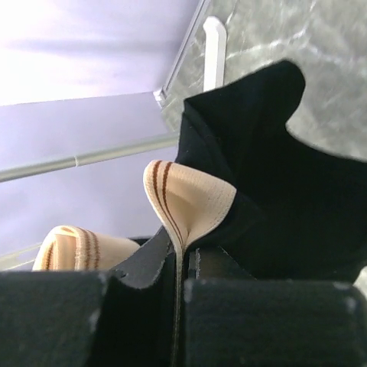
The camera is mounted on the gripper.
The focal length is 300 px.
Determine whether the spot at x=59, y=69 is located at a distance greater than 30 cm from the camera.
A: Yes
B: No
A
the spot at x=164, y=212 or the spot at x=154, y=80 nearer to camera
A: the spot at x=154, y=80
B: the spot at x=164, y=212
B
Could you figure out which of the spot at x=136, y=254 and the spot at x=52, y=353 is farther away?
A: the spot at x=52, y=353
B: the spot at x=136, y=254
B
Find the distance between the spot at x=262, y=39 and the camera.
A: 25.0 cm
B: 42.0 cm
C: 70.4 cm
B
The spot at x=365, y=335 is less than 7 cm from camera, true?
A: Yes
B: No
A
